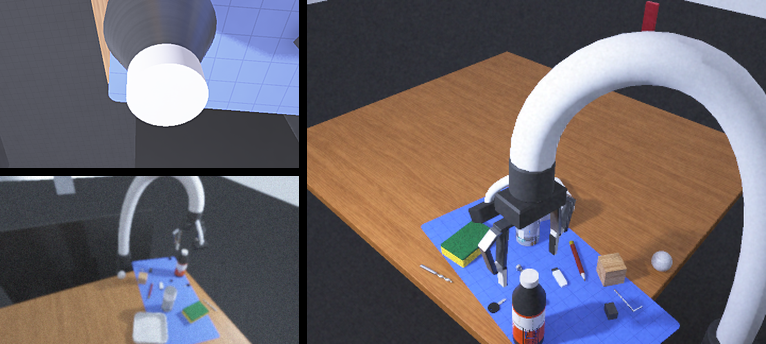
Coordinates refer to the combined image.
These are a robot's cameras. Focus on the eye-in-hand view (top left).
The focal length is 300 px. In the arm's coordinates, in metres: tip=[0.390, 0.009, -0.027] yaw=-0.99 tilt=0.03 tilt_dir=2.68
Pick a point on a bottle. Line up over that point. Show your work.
Bottle: at (158, 24)
Spot straight below the gripper: (158, 99)
Error right in the image ~ 0.001 m
Error up in the image ~ 0.017 m
Image right, in the arm's axes = (cos(yaw), sin(yaw)) = (cos(-0.99), sin(-0.99)) = (0.549, -0.836)
Image up, in the arm's axes = (-sin(yaw), cos(yaw)) = (0.836, 0.549)
Move = error right * image right + error up * image up = 0.001 * (0.549, -0.836) + 0.017 * (0.836, 0.549) = (0.015, 0.008) m
Goal = tip + move = (0.390, 0.009) + (0.015, 0.008) = (0.405, 0.017) m
Distance to move = sqrt(0.015**2 + 0.008**2) = 0.017 m
Already lined up (within 0.02 m)? 0.017 < 0.02, so yes
